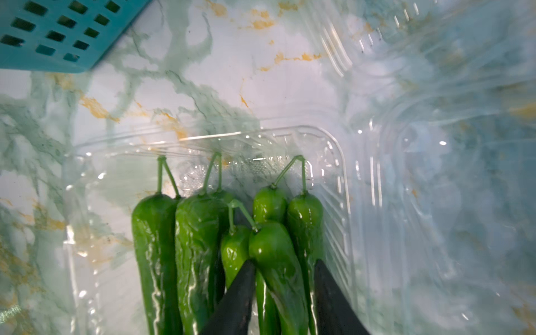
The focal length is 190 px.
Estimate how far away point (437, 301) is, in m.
0.122
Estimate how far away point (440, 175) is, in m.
0.119
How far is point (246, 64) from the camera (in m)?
0.131
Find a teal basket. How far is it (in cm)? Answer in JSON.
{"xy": [56, 35], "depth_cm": 11.6}
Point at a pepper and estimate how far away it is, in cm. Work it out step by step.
Pixel: (153, 213)
Edges: (134, 246), (174, 245)
Size in pixels = sqrt((174 - 134)^2 + (246 - 245)^2) = 40 px
Actual size ≈ 2.2 cm
Depth = focal length * actual size / size in pixels = 190 * 2.2 / 40 = 10.5 cm
